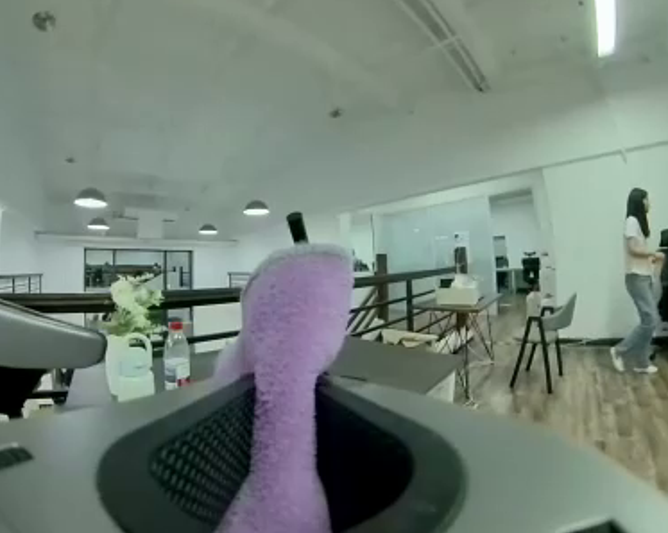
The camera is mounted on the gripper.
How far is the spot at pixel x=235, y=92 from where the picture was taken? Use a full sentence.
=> In camera coordinates, the spot at pixel x=235, y=92 has a depth of 302 cm.
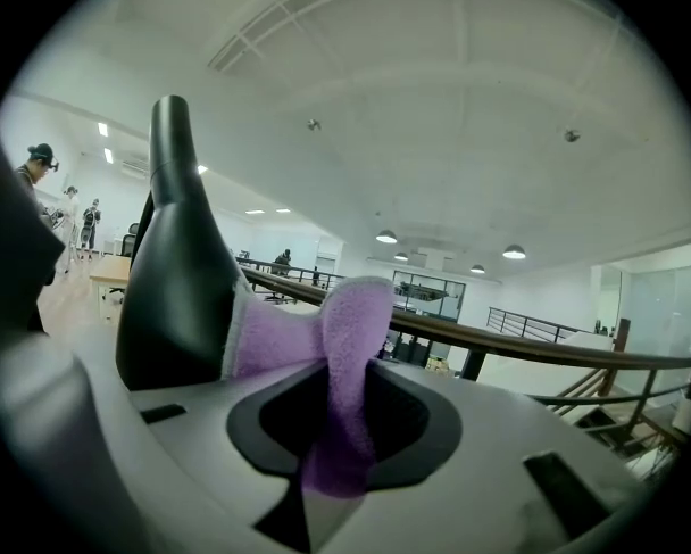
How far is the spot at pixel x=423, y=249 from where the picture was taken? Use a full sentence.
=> In camera coordinates, the spot at pixel x=423, y=249 has a depth of 587 cm.
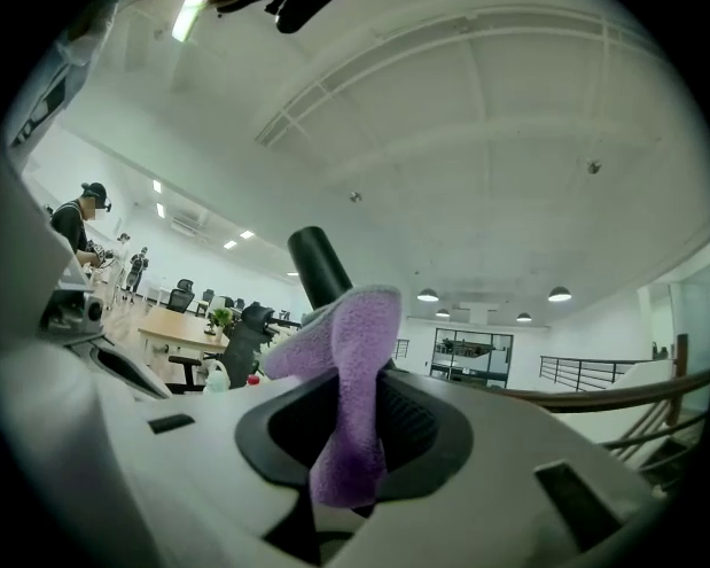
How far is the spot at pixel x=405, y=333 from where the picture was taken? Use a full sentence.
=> In camera coordinates, the spot at pixel x=405, y=333 has a depth of 707 cm.
